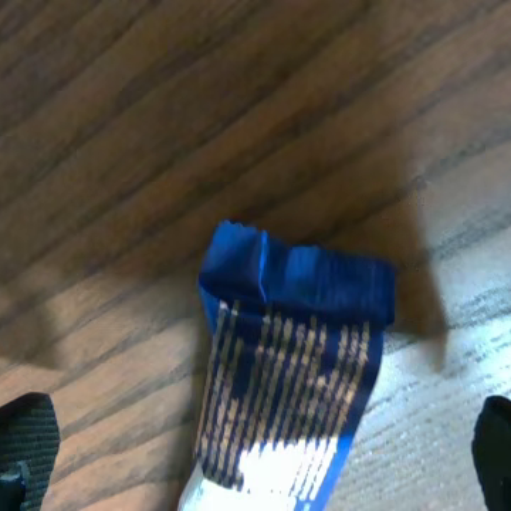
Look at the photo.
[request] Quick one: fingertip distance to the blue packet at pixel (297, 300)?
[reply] 3 cm
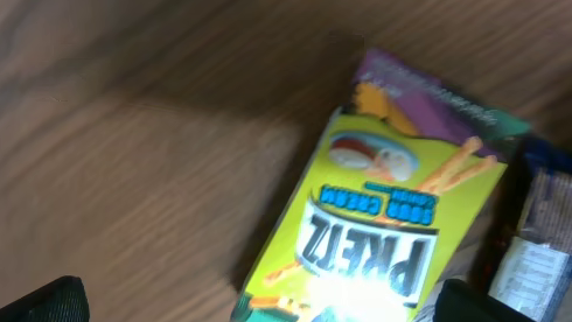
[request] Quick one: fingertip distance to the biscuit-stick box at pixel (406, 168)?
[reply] 11 cm
